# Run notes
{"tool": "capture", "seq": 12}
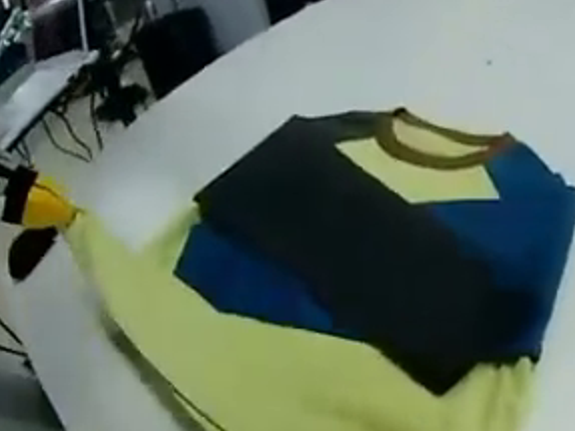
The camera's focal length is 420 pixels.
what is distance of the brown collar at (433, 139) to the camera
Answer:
approximately 37.8 cm
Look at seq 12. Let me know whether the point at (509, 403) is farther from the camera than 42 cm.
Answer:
no
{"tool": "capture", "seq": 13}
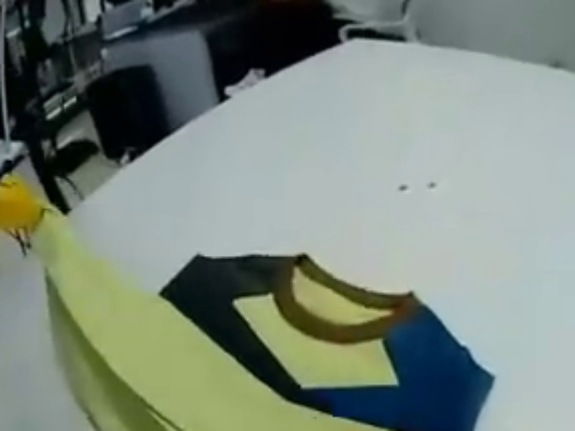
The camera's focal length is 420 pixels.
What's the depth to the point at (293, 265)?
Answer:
approximately 40.9 cm
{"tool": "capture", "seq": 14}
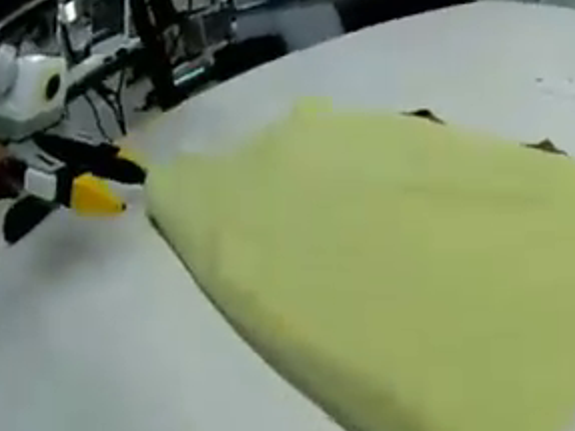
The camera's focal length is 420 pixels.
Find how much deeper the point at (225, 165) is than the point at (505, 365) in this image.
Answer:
approximately 23.6 cm
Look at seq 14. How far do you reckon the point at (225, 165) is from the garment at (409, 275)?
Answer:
approximately 22.6 cm
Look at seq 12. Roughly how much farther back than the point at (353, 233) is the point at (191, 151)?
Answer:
approximately 19.5 cm
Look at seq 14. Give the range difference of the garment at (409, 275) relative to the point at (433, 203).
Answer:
approximately -4.2 cm
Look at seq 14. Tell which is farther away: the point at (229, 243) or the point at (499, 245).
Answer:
the point at (229, 243)
